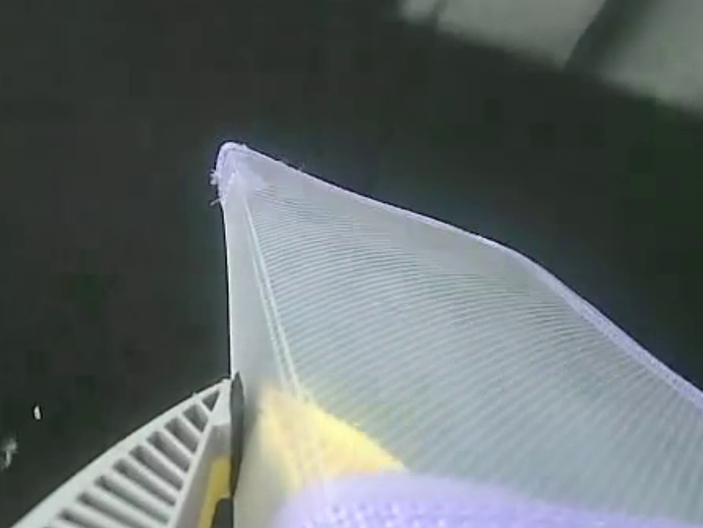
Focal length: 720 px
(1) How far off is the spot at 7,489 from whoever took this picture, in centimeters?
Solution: Looks like 26.2 cm.
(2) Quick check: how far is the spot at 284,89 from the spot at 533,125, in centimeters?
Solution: Roughly 11.6 cm in a straight line.
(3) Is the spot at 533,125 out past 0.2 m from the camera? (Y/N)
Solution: Y
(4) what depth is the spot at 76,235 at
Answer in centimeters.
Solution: It's 29.6 cm away.
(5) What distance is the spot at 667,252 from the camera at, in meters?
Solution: Looks like 0.325 m.
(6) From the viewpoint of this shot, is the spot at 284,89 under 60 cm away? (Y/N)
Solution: Y
